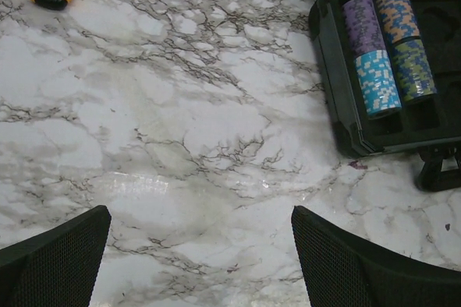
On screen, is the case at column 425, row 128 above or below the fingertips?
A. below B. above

B. above

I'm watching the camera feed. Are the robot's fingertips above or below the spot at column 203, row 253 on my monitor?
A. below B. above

B. above

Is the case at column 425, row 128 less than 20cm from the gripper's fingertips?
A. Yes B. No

B. No

